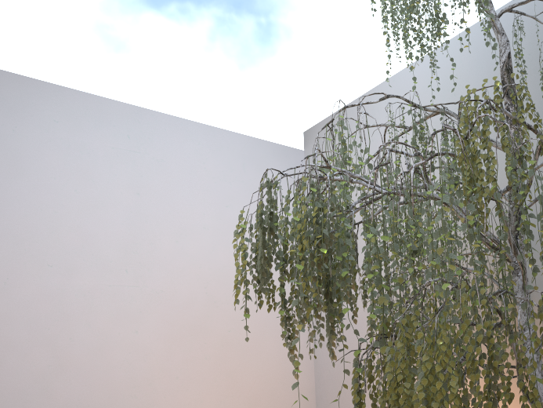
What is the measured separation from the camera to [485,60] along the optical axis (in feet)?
12.8

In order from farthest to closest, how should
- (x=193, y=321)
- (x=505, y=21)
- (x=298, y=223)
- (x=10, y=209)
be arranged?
(x=193, y=321) → (x=10, y=209) → (x=505, y=21) → (x=298, y=223)

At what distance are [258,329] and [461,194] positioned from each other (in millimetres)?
2959

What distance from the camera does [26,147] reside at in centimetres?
432

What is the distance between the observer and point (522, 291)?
2.68 m

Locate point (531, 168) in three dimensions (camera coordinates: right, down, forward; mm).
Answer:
(829, -130, 2068)

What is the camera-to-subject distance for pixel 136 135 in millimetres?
4709

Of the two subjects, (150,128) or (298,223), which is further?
(150,128)

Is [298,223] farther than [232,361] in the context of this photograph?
No

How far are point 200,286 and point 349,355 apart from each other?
109 centimetres

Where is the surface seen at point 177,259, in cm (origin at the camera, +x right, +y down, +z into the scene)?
(-58, 36, 457)

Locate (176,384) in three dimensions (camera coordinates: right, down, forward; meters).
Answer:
(-0.56, 1.12, 4.30)

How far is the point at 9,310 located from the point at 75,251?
476 millimetres

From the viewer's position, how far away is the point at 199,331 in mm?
4485

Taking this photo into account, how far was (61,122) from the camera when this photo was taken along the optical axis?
14.7ft

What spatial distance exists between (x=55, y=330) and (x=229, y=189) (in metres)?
1.47

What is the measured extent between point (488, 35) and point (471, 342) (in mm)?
1305

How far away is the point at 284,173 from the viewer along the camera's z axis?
8.97 feet

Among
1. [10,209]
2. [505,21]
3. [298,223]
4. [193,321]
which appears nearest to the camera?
[298,223]

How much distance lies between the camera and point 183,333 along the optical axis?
174 inches

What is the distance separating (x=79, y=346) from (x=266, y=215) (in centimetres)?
200

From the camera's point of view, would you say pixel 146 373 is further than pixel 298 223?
Yes

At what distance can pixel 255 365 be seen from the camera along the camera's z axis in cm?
461
